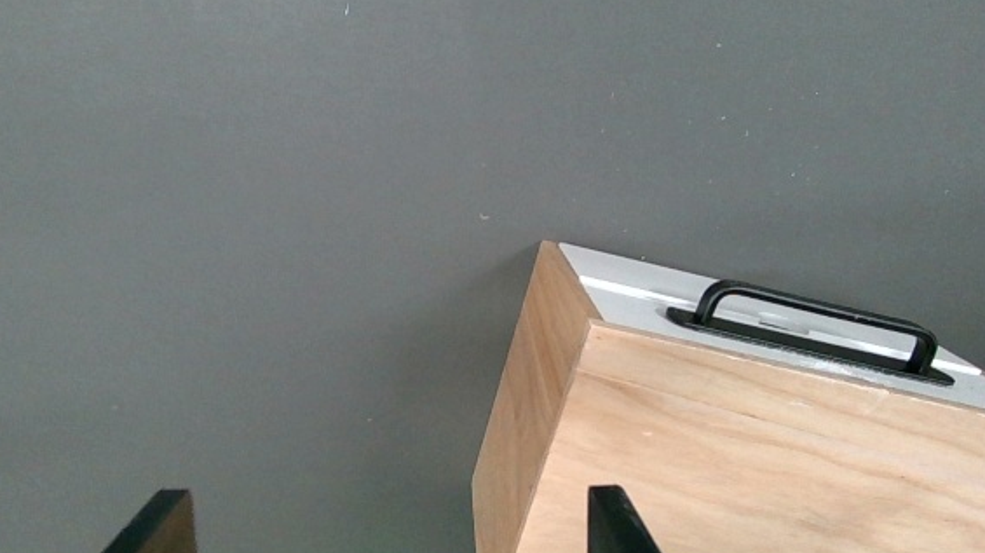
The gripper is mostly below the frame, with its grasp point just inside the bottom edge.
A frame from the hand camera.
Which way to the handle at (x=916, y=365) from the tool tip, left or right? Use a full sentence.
For alignment with the handle at (x=916, y=365), the direction of travel is right.
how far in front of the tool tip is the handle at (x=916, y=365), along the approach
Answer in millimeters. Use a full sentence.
The handle at (x=916, y=365) lies ahead of the gripper tips, along the gripper axis, by 291 mm.
